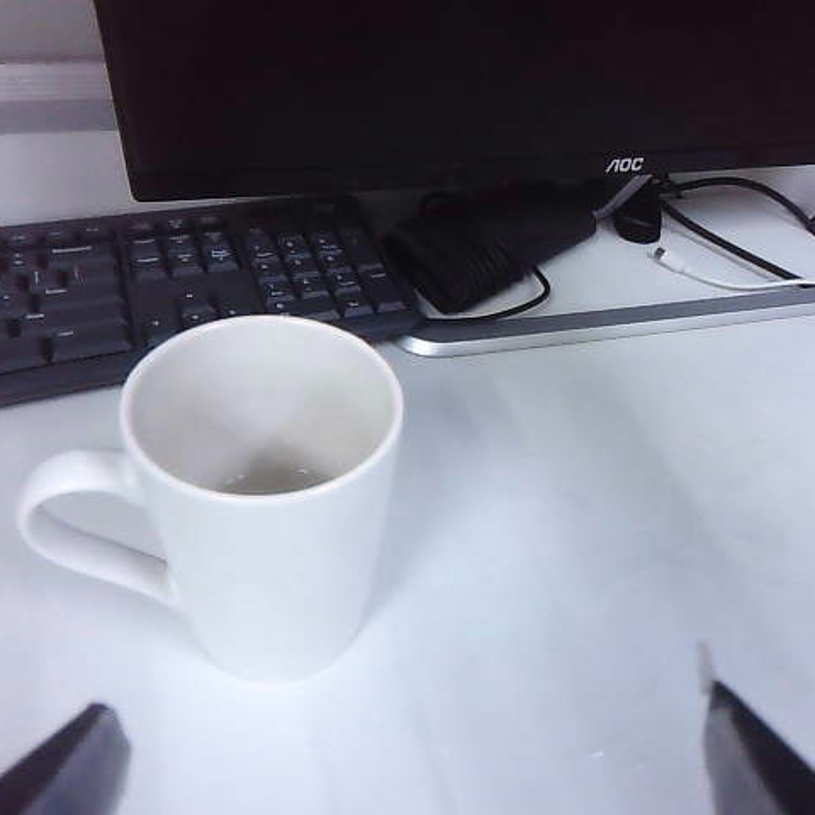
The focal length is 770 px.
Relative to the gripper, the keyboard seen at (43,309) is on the left.
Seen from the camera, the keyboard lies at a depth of 39.6 cm.
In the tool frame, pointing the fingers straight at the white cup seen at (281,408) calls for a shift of 6.8 cm to the left and 6.1 cm down.
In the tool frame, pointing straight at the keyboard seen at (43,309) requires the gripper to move down.
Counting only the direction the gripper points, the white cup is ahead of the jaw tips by 18.8 cm.
